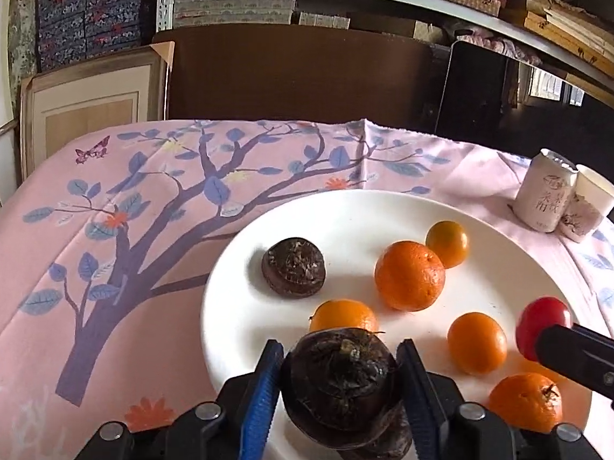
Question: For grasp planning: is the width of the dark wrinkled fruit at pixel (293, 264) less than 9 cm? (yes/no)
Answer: Yes

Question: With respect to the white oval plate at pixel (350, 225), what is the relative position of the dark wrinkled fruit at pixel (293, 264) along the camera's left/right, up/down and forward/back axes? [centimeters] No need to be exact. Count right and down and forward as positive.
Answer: [-4, 3, -6]

